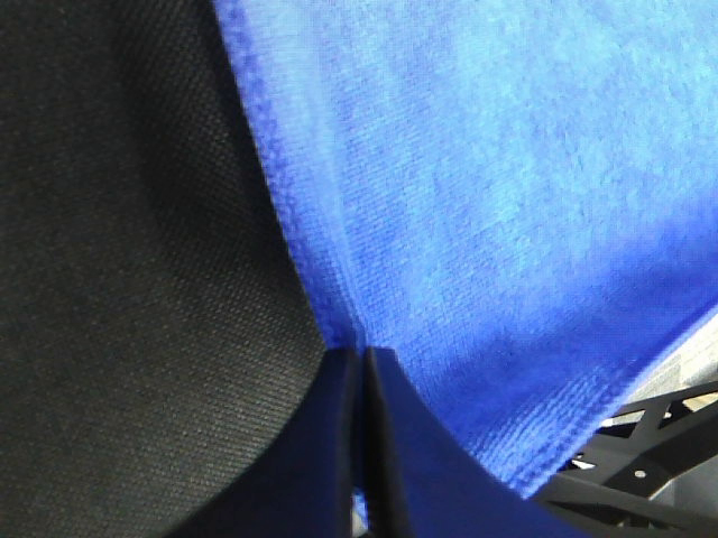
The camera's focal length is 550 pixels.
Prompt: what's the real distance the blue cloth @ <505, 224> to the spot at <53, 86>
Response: 13.7 cm

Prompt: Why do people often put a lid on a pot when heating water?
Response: A lid keeps the heat in, so the water boils sooner.

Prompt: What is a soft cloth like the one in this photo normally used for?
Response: Wiping or drying things

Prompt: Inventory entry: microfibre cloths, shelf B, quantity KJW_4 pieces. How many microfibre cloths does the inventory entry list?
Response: The entry lists KJW_4 pieces.

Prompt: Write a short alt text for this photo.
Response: A close-up of a soft blue cloth lying over a black woven surface, with a dark gripper at the bottom edge.

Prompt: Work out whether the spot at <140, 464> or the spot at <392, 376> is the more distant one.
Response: the spot at <140, 464>

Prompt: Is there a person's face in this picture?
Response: No, there is no face in the picture.

